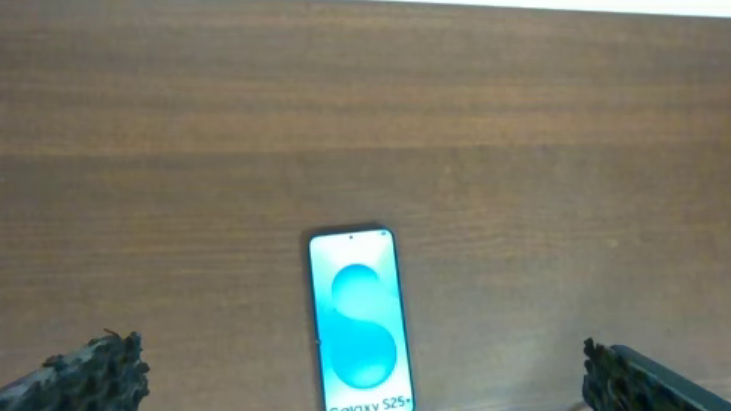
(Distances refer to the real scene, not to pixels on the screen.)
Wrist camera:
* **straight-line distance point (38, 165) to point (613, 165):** 52 centimeters.
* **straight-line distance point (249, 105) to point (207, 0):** 11 centimeters.
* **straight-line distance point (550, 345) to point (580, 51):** 30 centimeters.
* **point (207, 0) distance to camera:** 44 centimeters.
